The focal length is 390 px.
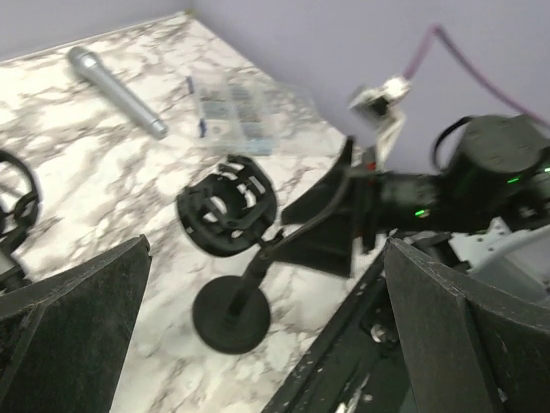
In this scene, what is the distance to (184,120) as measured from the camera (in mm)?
741

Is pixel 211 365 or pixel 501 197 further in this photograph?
pixel 211 365

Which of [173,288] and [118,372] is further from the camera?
[173,288]

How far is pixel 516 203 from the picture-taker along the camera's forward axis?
13.84 inches

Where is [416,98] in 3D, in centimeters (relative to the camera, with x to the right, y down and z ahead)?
(28.2, -21.6, 76.9)

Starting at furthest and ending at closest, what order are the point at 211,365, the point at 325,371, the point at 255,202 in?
the point at 325,371
the point at 211,365
the point at 255,202

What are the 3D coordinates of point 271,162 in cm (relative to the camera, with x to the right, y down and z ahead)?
(-0.6, -8.4, 74.7)

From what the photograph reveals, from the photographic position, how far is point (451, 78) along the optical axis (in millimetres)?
713

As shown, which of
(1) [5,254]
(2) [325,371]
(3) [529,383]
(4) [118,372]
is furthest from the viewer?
(2) [325,371]

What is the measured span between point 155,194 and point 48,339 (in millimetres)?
558

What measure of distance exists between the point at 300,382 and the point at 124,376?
22.3 centimetres

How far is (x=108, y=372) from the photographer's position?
0.117 meters

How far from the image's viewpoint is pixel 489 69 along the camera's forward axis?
666 millimetres

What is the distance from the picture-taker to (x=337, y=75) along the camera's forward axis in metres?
0.847

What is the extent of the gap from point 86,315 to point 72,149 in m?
0.603

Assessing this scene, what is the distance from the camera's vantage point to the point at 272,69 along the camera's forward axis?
0.939 meters

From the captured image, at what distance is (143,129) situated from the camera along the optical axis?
0.696m

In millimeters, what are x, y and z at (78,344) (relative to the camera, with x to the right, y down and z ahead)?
(-49, 35, 99)

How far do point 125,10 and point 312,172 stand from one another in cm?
53.4

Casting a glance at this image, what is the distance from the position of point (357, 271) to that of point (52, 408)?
606mm

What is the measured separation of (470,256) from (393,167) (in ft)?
1.298

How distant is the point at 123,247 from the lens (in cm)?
13.3

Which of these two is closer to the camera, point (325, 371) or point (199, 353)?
point (199, 353)
